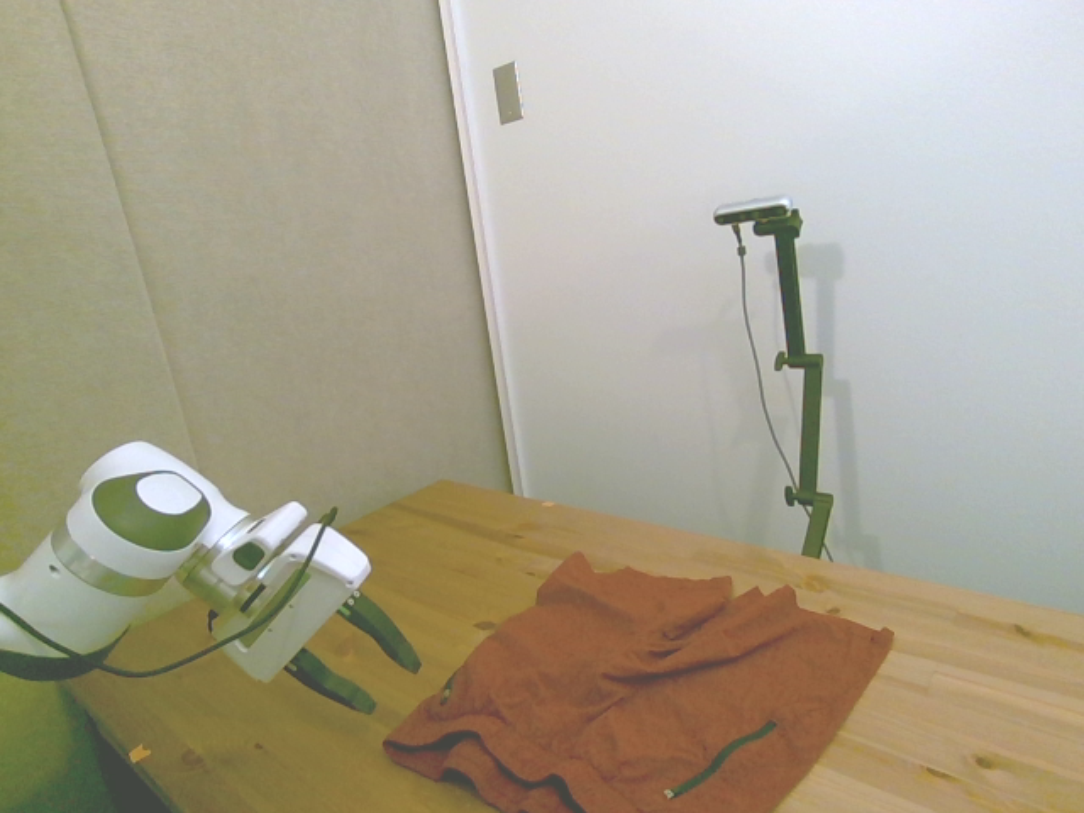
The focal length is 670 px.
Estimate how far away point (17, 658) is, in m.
0.514
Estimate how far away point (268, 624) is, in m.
0.654
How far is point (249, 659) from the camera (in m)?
0.680
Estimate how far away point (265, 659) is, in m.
0.674
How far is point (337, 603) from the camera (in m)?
0.634
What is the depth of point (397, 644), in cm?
65.2
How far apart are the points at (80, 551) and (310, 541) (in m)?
0.174
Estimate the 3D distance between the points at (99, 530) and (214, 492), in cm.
13.6
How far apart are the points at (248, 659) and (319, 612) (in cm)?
11.9
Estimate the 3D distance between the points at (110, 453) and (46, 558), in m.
0.115
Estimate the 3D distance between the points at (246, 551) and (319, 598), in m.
0.080
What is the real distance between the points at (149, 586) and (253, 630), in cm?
14.6
